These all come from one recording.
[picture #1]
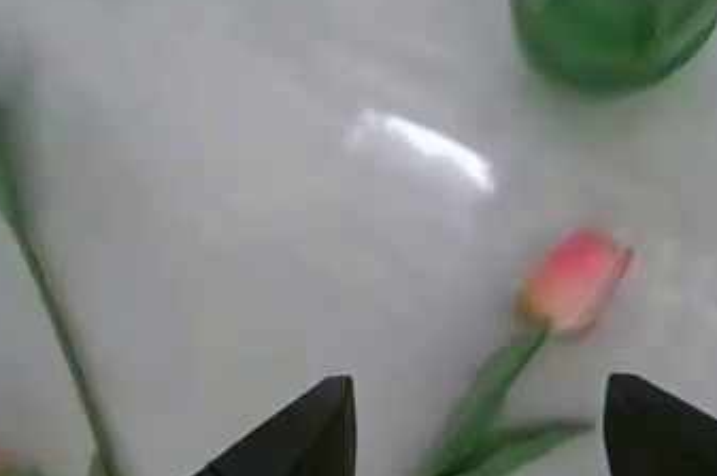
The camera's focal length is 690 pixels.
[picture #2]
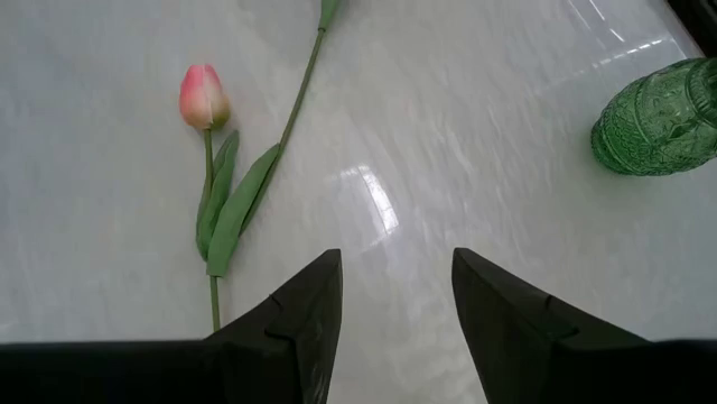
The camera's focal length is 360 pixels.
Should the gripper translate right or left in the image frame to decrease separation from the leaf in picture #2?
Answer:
left
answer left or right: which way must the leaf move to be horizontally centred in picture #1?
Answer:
left
